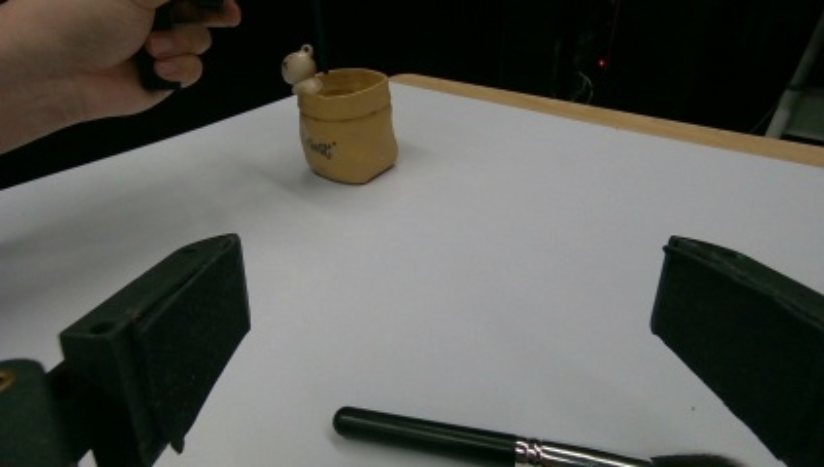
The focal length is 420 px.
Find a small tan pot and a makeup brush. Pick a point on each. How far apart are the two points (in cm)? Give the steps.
Small tan pot: at (346, 131), depth ≈ 32.9 cm
Makeup brush: at (492, 448), depth ≈ 15.4 cm
Difference across the image ≈ 17.7 cm
Depth difference = 32.9 − 15.4 = 17.5 cm
Distance = √(difference across the image² + depth difference²) = √(17.7² + 17.5²) = 24.9 cm
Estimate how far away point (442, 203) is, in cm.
31.9
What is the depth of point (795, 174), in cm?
30.5
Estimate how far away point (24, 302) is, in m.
0.265
